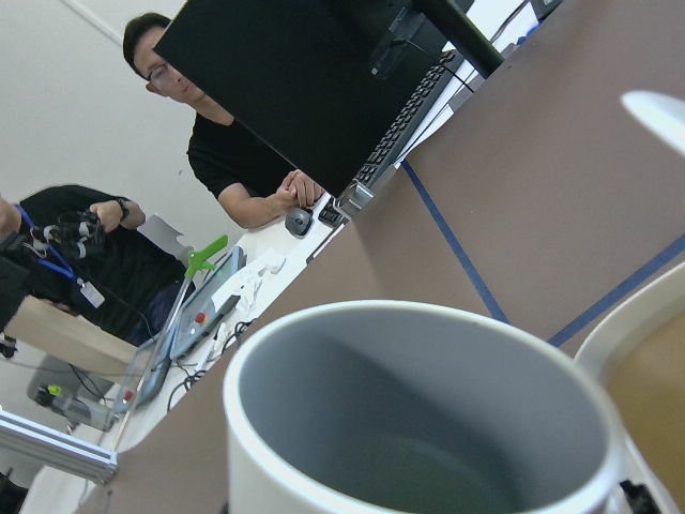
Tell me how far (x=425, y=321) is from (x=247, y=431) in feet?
0.22

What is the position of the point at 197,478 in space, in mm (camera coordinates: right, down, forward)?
(-201, 306, 680)

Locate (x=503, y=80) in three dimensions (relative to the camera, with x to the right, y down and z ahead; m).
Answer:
(0.202, -0.222, 0.628)

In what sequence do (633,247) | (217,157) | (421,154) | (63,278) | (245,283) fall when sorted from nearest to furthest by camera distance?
1. (633,247)
2. (421,154)
3. (245,283)
4. (217,157)
5. (63,278)

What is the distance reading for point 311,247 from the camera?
1.06 m

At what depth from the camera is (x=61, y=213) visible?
5.637 feet

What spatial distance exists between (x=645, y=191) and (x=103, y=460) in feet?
3.15

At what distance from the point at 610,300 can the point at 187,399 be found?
2.352 feet

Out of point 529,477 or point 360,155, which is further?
point 360,155

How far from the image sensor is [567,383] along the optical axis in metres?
0.13

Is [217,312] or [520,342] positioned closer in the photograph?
[520,342]

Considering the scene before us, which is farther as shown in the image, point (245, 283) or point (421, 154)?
point (245, 283)

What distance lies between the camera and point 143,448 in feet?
2.94

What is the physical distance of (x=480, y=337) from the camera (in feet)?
0.47

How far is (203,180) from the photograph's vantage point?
5.100 feet

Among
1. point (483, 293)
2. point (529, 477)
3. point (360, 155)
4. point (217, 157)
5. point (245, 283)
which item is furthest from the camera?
point (217, 157)

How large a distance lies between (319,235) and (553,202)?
0.66m

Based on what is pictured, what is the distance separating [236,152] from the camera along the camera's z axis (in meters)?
1.52

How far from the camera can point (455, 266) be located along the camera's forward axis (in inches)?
19.81

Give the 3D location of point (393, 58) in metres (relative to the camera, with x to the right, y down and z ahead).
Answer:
(0.072, -0.286, 0.719)

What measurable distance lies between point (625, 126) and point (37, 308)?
1.62m

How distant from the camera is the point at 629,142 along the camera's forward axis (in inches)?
16.37

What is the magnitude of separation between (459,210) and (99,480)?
0.85m
